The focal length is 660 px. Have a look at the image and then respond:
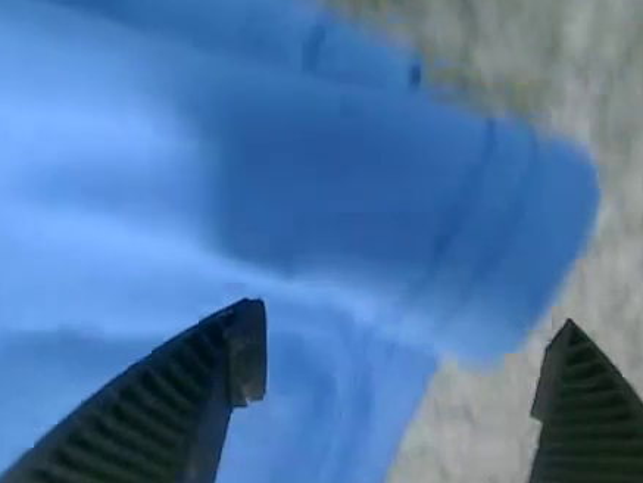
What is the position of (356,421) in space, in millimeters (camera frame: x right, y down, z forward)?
(9, 47, 176)

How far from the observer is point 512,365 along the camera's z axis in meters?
0.176

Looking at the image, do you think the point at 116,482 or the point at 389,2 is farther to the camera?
the point at 389,2

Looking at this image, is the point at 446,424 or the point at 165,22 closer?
the point at 165,22

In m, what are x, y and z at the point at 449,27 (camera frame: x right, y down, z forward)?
(0.025, -0.043, 0.131)

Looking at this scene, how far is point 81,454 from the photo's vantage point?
0.089 m

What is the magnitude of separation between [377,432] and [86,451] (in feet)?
0.350

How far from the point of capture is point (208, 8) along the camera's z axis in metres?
0.123

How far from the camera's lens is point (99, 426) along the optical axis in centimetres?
9.5

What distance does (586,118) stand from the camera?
0.462 feet

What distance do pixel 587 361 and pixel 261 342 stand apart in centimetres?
5.7

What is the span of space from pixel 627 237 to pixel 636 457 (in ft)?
0.257

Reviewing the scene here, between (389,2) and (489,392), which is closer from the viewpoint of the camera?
(389,2)

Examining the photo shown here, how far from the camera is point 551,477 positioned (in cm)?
9.0

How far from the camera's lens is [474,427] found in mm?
188

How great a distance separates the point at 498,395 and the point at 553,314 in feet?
0.095

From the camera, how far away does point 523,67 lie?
0.135 metres
